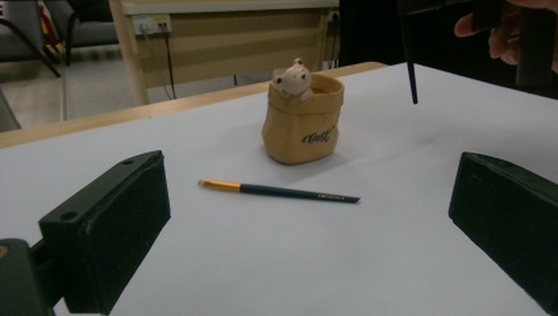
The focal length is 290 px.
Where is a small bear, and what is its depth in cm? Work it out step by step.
Position in the image: (294, 82)
Opposite edges: (286, 70), (310, 96)
Span in the image = √((310 − 286)² + (96 − 70)²) = 35 px
Actual span ≈ 3.3 cm
Distance from the camera = focal length × actual span ÷ span in the image = 290 × 3.3 ÷ 35 = 27.3 cm
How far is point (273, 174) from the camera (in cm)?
29.3
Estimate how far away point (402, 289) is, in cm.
18.9
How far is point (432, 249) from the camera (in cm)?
21.8
